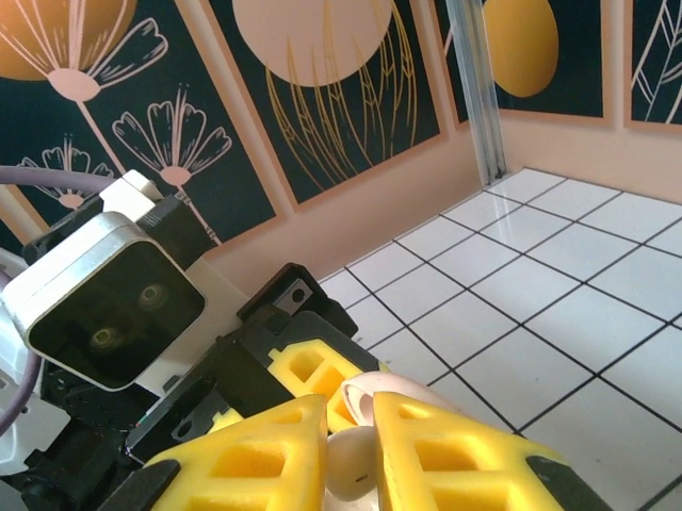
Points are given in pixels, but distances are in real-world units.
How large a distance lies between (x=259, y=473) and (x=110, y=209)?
0.371ft

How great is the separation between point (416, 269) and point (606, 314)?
0.27 m

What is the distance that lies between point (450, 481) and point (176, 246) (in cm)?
11.3

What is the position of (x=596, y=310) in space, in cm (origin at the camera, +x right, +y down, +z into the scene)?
(28.9, 5.7, 47.1)

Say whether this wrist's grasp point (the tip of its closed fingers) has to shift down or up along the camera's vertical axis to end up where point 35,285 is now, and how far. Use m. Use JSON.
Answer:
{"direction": "up", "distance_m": 0.027}

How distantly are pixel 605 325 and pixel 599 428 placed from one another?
12.9cm

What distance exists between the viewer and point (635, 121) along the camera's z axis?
0.57 meters

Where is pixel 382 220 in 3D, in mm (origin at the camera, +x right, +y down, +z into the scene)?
(80, -76, 817)

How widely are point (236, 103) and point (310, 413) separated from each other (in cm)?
64.6

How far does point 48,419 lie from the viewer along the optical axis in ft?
1.20

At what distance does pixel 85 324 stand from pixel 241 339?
0.05m

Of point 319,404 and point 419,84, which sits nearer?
point 319,404

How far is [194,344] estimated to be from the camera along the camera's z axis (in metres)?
0.17

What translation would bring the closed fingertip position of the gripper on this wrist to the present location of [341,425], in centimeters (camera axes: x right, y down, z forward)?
(-0.2, 1.4, 3.0)

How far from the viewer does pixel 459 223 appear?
0.72 meters

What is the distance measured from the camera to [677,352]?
0.40 metres

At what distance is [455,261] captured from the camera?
0.64 meters

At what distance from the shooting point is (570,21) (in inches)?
22.86

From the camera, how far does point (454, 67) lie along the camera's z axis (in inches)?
30.06

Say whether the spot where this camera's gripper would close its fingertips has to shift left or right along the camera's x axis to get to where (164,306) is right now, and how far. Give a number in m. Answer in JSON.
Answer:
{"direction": "left", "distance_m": 0.057}

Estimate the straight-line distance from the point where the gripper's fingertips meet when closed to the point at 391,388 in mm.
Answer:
14

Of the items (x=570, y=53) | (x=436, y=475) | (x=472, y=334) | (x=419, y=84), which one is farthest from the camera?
(x=419, y=84)

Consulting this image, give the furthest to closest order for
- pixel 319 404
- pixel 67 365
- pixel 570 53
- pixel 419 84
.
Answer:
pixel 419 84
pixel 570 53
pixel 67 365
pixel 319 404

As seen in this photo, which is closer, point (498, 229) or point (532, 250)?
point (532, 250)

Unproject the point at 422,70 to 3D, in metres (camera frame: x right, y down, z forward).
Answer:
(0.145, -0.336, 0.743)

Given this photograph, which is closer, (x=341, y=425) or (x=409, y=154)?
(x=341, y=425)

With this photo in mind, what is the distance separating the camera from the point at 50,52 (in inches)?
21.03
